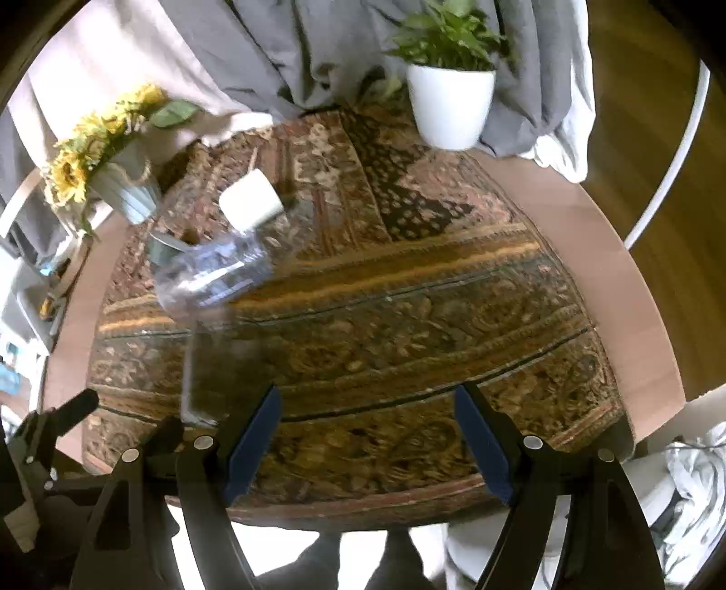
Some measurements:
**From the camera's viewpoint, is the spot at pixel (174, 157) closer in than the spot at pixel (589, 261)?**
No.

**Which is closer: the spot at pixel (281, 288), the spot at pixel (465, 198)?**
spot at pixel (281, 288)

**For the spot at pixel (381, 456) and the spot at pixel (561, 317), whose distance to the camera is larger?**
spot at pixel (561, 317)

